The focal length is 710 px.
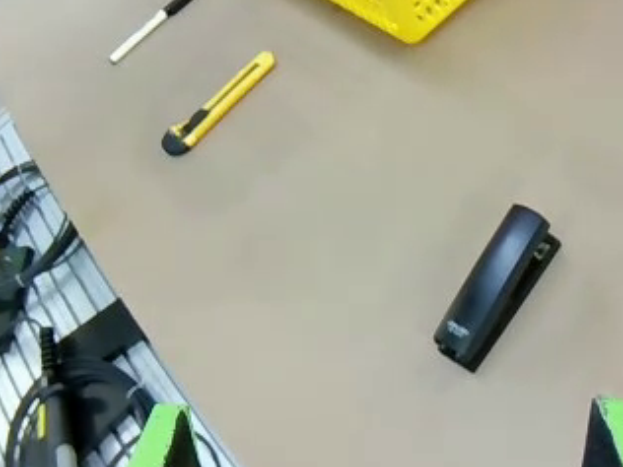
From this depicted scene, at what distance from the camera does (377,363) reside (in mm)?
528

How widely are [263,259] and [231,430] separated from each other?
149 mm

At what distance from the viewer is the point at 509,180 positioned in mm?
559

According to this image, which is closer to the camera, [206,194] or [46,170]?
[206,194]

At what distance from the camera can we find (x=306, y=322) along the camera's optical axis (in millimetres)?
566

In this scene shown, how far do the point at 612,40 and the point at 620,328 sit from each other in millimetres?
272

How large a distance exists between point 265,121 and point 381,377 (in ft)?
0.948

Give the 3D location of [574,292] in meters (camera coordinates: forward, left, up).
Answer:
(0.495, -0.190, -0.045)

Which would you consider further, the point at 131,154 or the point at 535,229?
the point at 131,154

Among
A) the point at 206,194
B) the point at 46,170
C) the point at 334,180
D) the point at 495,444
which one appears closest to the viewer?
the point at 495,444

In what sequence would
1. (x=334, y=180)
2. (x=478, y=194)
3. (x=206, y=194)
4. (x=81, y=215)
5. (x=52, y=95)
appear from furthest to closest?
(x=52, y=95), (x=81, y=215), (x=206, y=194), (x=334, y=180), (x=478, y=194)

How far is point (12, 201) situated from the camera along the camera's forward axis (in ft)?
3.208

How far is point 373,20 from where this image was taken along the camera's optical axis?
0.663 meters

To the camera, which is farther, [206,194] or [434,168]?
[206,194]

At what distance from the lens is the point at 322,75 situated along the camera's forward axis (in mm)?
689

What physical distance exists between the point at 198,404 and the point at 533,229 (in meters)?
0.297

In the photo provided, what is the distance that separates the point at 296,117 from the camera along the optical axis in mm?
674

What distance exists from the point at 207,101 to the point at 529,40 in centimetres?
33.0

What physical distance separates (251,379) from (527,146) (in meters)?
0.294

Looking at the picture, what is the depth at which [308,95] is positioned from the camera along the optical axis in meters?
0.683

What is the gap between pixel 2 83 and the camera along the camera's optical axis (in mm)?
904

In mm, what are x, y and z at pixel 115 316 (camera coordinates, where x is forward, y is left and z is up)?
(814, 230, -98)

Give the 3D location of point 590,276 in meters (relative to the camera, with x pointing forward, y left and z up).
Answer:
(0.496, -0.203, -0.033)
